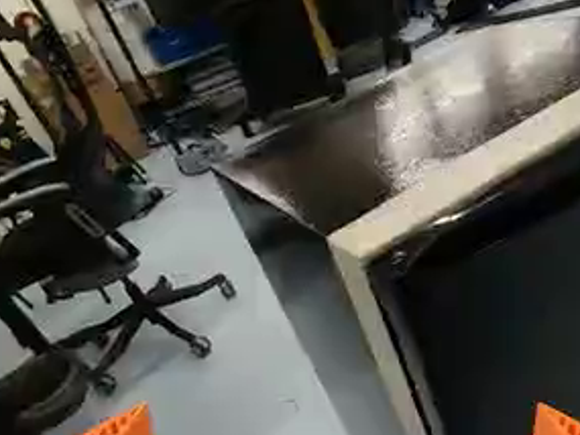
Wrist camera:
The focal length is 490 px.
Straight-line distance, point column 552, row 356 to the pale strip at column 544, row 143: 0.16 meters.
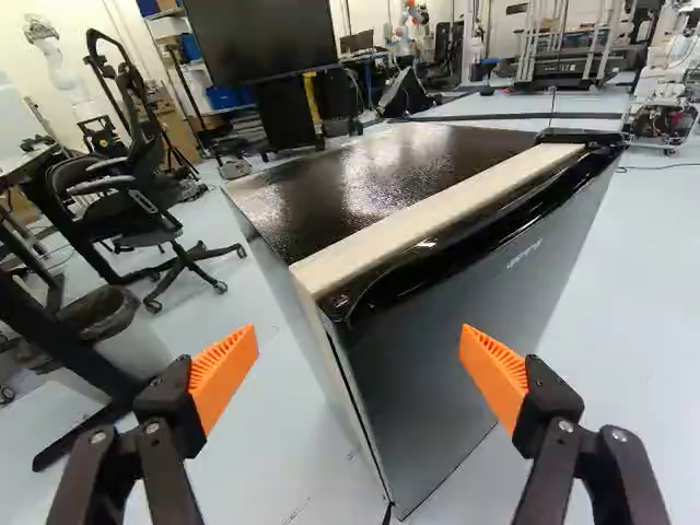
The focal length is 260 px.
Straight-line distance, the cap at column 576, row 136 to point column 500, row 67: 6.77 meters.
